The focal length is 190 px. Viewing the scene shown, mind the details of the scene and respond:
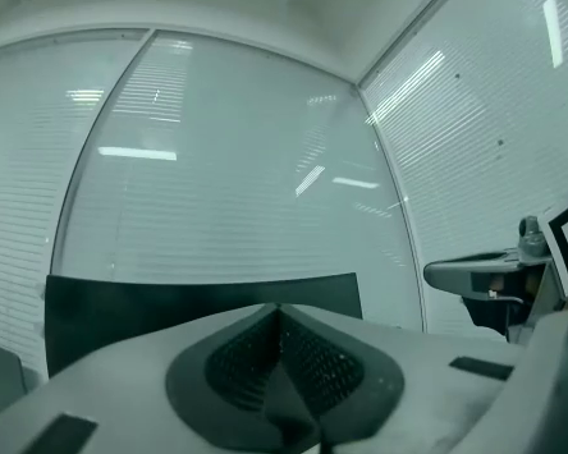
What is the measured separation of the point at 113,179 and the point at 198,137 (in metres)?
0.28

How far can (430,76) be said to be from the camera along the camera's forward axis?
0.63m

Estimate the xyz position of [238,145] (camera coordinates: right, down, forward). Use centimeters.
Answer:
(-14.8, -26.7, 58.6)

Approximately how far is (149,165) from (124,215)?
0.509ft

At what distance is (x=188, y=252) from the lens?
0.45 metres

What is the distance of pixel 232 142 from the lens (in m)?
0.58

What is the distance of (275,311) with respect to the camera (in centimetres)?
10.2

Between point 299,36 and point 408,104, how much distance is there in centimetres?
97.1

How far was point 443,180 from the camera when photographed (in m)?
0.66

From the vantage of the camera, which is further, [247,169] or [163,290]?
[247,169]

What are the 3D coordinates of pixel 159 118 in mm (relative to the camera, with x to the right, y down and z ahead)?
(-402, -345, 496)

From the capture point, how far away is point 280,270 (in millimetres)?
532

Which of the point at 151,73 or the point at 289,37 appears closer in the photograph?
the point at 151,73

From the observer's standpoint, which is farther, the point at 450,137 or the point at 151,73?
the point at 450,137

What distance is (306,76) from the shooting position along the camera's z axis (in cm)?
87.5

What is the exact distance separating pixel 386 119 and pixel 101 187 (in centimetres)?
127.2

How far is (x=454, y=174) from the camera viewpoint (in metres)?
0.62

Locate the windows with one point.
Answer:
[216, 178]
